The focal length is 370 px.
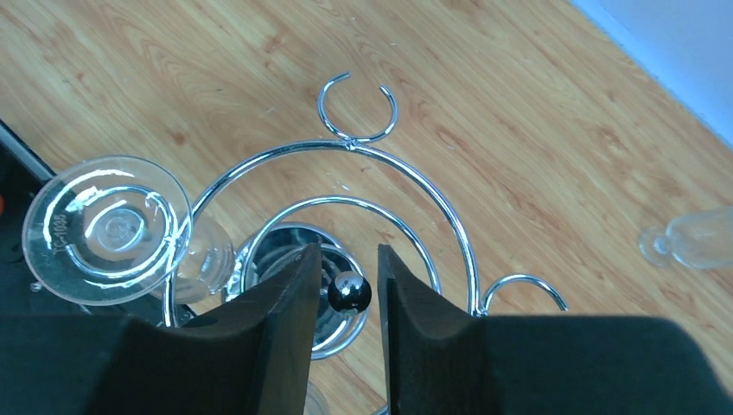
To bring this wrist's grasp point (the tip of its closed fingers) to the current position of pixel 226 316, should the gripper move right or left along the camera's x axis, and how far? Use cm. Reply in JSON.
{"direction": "left", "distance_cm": 2.3}

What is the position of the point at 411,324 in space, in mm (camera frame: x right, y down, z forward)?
(10, 23, 73)

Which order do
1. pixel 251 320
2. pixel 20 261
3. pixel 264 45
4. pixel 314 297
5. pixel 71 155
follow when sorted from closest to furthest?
pixel 251 320 → pixel 314 297 → pixel 20 261 → pixel 71 155 → pixel 264 45

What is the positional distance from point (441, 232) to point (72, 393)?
1.452 feet

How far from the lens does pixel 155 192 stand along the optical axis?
0.172m

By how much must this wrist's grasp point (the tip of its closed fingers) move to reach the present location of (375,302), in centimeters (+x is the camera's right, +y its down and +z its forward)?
(2.0, 9.0, 27.1)

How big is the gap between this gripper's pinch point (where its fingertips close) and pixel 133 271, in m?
0.098

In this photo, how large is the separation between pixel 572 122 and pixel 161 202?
55.3 cm

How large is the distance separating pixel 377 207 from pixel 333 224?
5.7 cm

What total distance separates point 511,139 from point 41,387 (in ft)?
1.775

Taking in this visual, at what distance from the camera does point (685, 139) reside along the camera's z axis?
0.572 meters

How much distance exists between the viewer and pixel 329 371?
392 millimetres

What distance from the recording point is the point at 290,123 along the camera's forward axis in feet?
1.484

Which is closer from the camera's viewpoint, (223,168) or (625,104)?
(223,168)

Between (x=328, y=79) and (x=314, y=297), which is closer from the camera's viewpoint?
(x=314, y=297)

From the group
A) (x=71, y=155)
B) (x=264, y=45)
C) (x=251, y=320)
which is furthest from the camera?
(x=264, y=45)

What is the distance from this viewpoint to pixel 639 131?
0.557 meters

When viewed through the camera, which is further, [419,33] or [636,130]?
[636,130]

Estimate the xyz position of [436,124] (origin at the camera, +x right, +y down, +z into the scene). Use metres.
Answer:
(0.098, -0.108, 0.492)

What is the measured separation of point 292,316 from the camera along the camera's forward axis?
0.090 m

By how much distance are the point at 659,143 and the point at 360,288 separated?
642mm

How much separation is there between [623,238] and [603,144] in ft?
0.451

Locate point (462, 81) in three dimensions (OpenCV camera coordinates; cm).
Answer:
(13.9, -17.2, 51.7)

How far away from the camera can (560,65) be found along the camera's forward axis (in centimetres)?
55.9

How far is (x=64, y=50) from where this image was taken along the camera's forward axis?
1.381 feet

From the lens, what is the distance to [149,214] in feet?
0.560

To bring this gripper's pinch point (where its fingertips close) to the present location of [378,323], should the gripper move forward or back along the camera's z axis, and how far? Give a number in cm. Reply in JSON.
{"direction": "forward", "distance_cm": 26.5}
